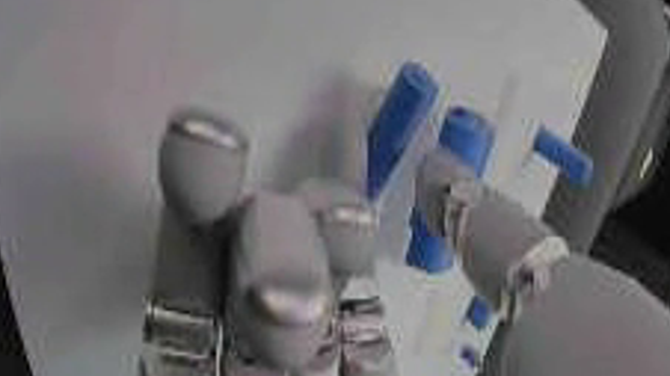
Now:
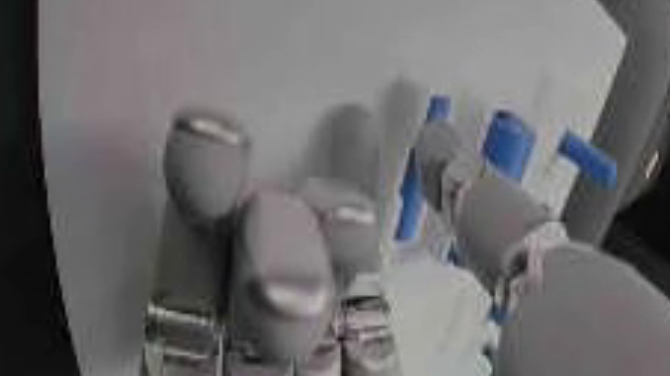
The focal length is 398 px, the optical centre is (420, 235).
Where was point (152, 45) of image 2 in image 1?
[98, 63]
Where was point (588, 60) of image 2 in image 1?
[565, 59]
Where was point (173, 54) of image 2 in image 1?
[118, 70]
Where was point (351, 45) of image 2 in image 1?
[299, 52]
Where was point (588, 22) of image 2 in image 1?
[566, 21]
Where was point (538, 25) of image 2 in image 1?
[506, 24]
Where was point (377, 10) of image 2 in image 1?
[326, 16]
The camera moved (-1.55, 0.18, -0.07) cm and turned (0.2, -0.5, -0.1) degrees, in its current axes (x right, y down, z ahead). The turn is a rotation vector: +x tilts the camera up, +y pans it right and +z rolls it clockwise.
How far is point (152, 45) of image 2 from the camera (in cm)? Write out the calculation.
Match in image 1: (98, 63)
Lens distortion: too large to triangulate
Estimated depth: about 7.6 cm
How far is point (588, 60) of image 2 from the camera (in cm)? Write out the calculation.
Match in image 1: (565, 59)
Lens distortion: too large to triangulate
Estimated depth: about 26.8 cm
